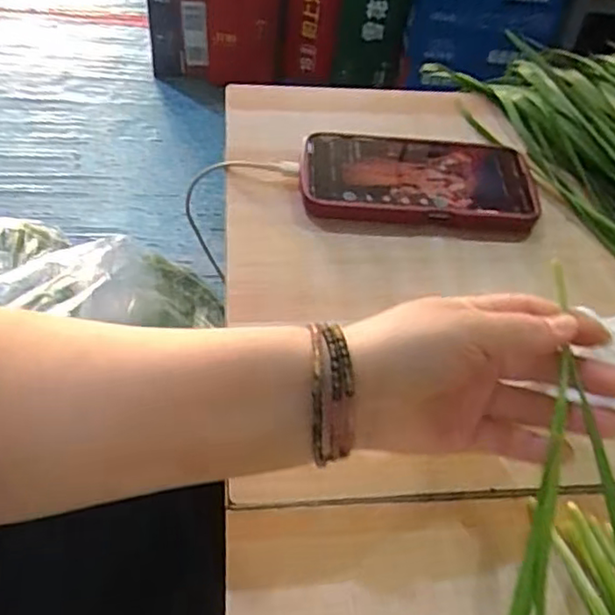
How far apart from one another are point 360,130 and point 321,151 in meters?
0.04

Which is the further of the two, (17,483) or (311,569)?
(311,569)

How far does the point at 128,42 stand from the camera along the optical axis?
1267 millimetres

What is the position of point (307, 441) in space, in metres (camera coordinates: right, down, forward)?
(0.000, 0.057, 0.269)

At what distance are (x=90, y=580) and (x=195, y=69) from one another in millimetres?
1078

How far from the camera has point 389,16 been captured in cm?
110.4

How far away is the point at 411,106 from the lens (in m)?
0.50

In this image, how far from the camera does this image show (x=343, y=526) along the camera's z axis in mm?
306

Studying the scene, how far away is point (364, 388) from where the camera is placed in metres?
0.26

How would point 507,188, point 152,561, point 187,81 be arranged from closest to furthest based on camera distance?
point 152,561, point 507,188, point 187,81

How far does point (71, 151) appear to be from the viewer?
112.8 centimetres

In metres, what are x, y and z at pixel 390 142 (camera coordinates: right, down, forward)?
(0.060, -0.119, 0.456)

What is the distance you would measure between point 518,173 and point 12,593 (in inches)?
16.64

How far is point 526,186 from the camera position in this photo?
452 mm

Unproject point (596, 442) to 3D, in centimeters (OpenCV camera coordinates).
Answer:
(13.2, 6.2, 29.0)

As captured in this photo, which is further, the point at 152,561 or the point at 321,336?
the point at 152,561

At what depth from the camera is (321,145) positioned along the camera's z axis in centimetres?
44.1

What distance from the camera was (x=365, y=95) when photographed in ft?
1.64

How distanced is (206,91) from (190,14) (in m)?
0.17

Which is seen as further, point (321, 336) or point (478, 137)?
point (478, 137)

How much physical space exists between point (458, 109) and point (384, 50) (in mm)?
726

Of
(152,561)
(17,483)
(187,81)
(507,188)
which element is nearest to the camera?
(17,483)

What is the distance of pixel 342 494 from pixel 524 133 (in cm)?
32.8
